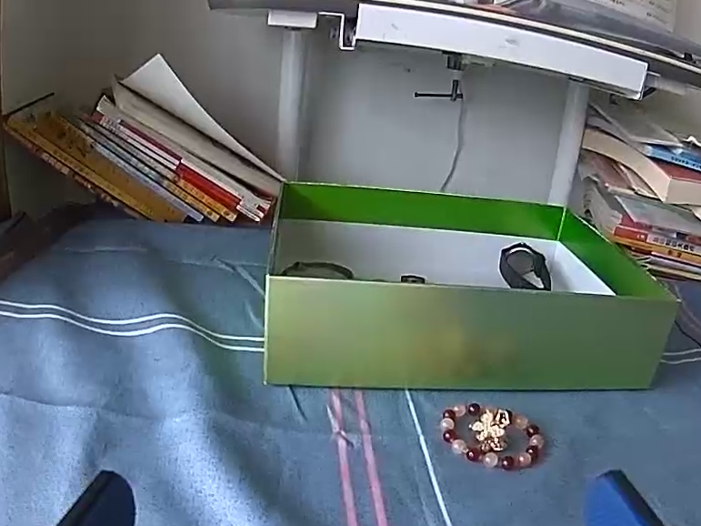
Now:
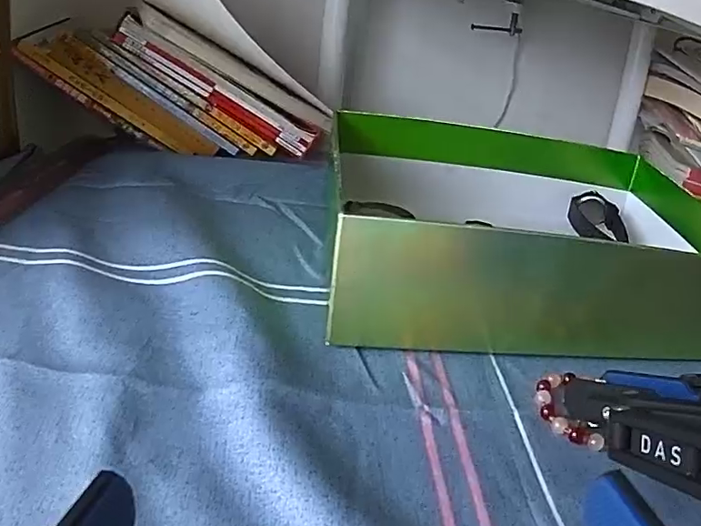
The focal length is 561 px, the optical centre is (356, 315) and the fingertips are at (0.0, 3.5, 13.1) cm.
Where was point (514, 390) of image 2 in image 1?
[423, 419]
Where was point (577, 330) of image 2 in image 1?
[491, 368]
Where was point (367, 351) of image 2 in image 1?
[298, 389]
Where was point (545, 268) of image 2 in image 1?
[463, 317]
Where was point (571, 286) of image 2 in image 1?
[488, 330]
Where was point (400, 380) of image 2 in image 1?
[324, 412]
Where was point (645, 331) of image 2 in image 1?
[557, 367]
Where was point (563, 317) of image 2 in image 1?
[478, 357]
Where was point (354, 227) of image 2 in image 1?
[285, 287]
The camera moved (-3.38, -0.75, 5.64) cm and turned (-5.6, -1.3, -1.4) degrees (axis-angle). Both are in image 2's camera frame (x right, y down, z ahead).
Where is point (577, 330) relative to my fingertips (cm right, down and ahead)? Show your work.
Match in image 1: (491, 368)
Lens distortion: too large to triangulate
Estimated depth ≈ 28.6 cm
Right of the camera ≈ 11.9 cm
Down from the camera ≈ 0.8 cm
From the fingertips = (right, down, depth) − fingertips = (11.9, 0.8, 28.6) − (0.0, 3.5, 13.1) = (11.9, -2.7, 15.5) cm
Between the fingers? no
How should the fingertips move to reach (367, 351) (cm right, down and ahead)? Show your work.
Match in image 1: (298, 389)
Lens distortion: small
Without the rotation = (298, 389) rotated by (5.6, 1.3, 1.4) degrees = (310, 332)
Parallax in x = 310 − 367 = -57 px
Pixels from centre = 310 − 356 = -46 px
Depth = (focal length × move right − pixels from centre × move ahead) / parallax = (561 × (-3.38) − (-46) × 5.64) / (-57) = (-1896.18 − (-259.44)) / (-57) = -1636.74 / (-57) = 28.7 cm
Right of the camera = (x − centre x) × depth / focal length = (367 − 356) × 28.7 / 561 = 0.6 cm
Down from the camera = (y − centre y) × depth / focal length = (351 − 315) × 28.7 / 561 = 1.8 cm
From the fingertips = (right, down, depth) − fingertips = (0.6, 1.8, 28.7) − (0.0, 3.5, 13.1) = (0.6, -1.7, 15.6) cm
Between the fingers? no
